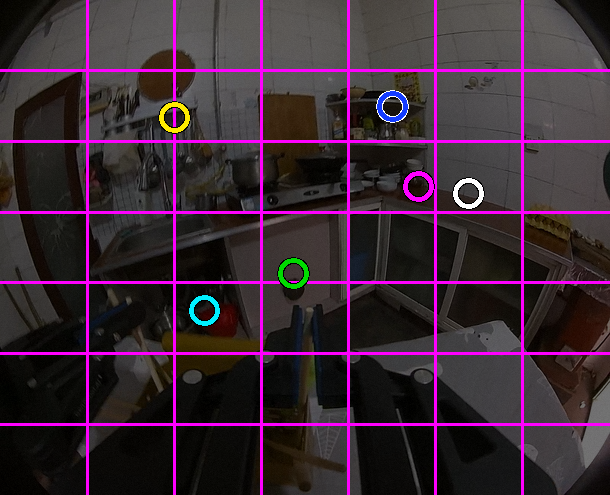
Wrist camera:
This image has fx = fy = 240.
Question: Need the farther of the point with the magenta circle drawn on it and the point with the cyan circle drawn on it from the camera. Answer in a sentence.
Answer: Between the point with the magenta circle drawn on it and the point with the cyan circle drawn on it, the object deeper in the scene is the point with the magenta circle drawn on it.

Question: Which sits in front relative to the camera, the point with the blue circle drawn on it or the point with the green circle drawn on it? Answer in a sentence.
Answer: Of the point with the blue circle drawn on it and the point with the green circle drawn on it, the shallower in depth is the point with the green circle drawn on it.

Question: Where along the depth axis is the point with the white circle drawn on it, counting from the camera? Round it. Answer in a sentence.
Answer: The camera is separated from the point with the white circle drawn on it by 1.3 m.

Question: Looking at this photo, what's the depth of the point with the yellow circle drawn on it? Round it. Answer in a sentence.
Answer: The point with the yellow circle drawn on it sits 1.0 m from the camera.

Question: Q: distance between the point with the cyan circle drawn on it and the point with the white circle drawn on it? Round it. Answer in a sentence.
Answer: distance from the point with the cyan circle drawn on it to the point with the white circle drawn on it is roughly 1.8 m

